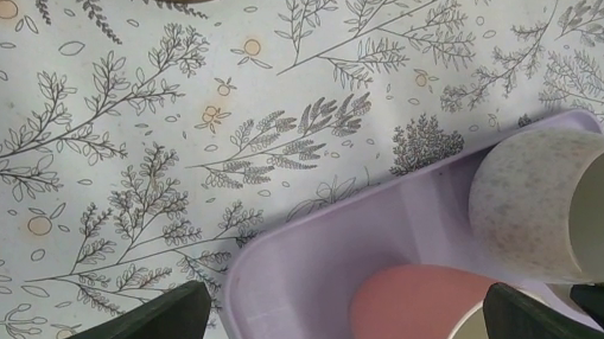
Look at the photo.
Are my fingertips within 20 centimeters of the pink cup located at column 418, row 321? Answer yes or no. yes
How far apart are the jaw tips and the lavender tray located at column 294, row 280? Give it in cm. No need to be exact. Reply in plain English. Straight-line range from the fingertips to the lavender tray: 12 centimeters.
